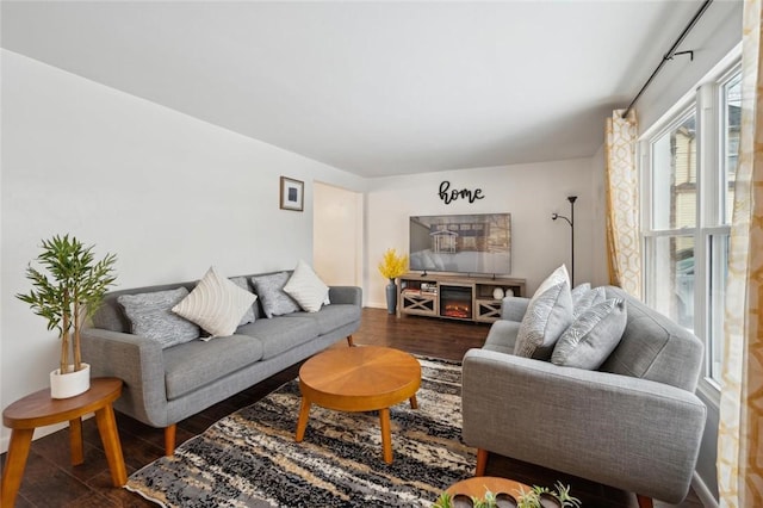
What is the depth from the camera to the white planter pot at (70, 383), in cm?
147.5
